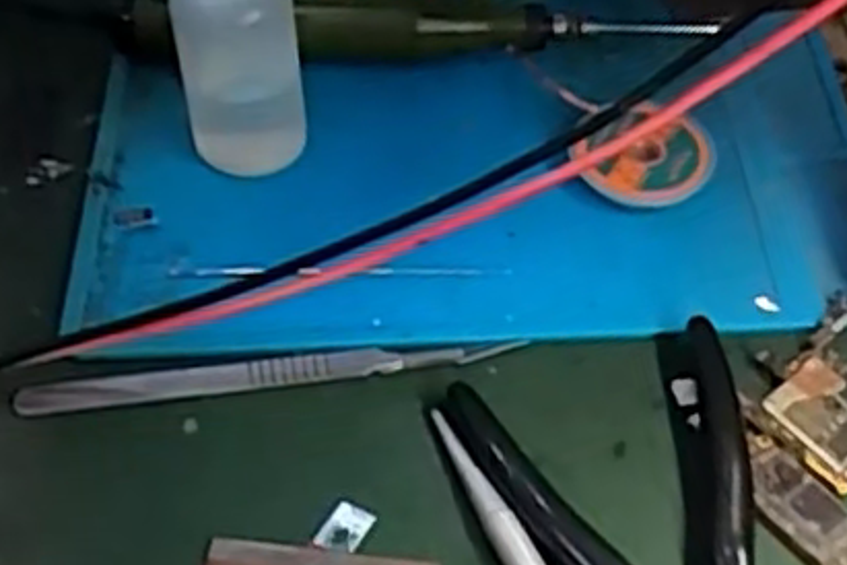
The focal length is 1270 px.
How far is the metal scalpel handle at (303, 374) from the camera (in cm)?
35.3
